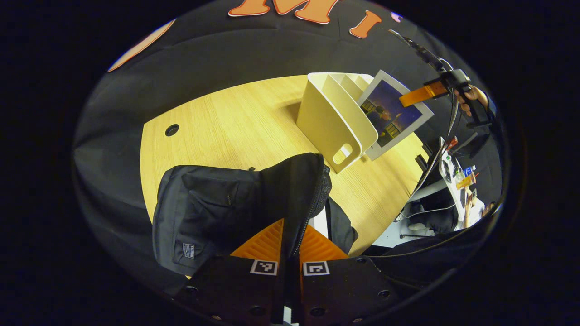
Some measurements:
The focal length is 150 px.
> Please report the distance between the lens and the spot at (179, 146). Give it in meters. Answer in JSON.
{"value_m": 0.350}
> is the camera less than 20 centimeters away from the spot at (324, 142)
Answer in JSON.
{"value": false}
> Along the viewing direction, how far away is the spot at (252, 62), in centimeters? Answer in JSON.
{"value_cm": 40.2}
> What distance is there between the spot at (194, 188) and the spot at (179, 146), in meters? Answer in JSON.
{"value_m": 0.204}
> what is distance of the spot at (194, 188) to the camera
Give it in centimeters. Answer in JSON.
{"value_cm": 25.8}
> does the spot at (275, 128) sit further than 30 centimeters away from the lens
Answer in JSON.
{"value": true}
